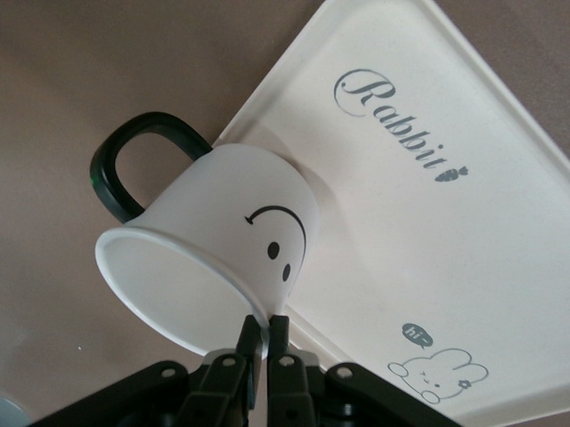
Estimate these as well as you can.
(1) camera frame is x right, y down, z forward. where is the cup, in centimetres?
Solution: (-2.9, 1.5, 13.4)
